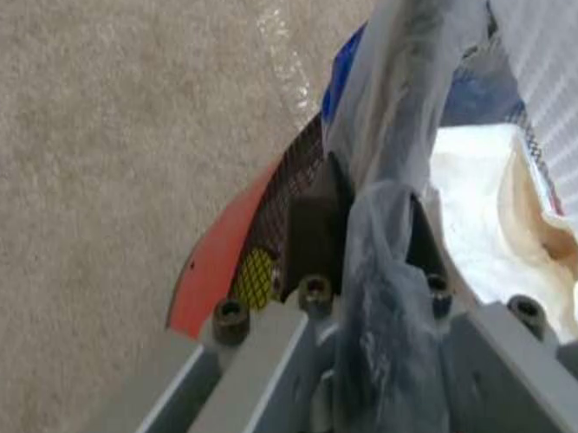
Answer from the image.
The spot at (146, 230) has a depth from the camera of forty-one centimetres.
The estimated depth of the spot at (405, 61) from the camera is eleven centimetres.
Of the spot at (28, 151) and the spot at (239, 3), the one nearer the lens is the spot at (28, 151).
From where the picture was taken, the spot at (533, 208) is about eighteen centimetres away.
In this image, the depth of the spot at (106, 218) is roughly thirty-nine centimetres.
